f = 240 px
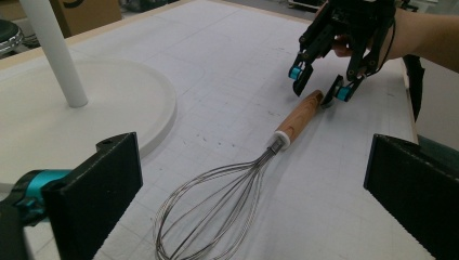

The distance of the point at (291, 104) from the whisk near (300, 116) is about 5.9 centimeters.
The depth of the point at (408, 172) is 7.2 centimeters.
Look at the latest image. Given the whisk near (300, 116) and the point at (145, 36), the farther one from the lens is the point at (145, 36).
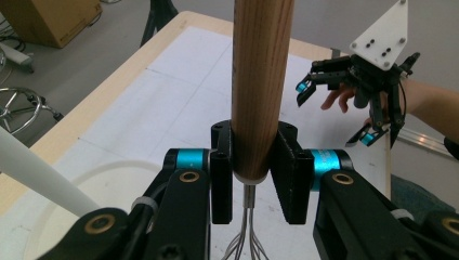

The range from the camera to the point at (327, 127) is 44.9 centimeters.
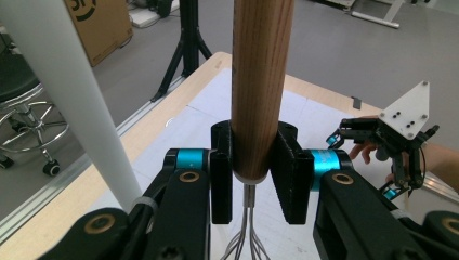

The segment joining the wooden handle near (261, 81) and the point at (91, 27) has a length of 178.4 centimeters.
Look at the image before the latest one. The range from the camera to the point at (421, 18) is 206.2 centimeters.
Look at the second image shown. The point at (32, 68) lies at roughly 133.7 centimeters from the camera.
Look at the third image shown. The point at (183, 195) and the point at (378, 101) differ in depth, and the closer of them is the point at (183, 195).
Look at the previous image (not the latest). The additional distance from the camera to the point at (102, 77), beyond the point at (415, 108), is 100.3 centimeters.
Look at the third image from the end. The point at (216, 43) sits 43.8 centimeters from the camera.
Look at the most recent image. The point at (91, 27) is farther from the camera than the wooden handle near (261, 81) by 140.8 centimeters.
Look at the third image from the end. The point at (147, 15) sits 51.4 centimeters from the camera.
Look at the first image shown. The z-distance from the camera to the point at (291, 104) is 31.0 centimeters.
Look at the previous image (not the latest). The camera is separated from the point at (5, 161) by 14.2 centimeters.
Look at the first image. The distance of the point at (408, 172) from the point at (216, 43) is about 41.4 centimeters.
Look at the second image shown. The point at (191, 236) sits 4.9 centimeters from the camera.
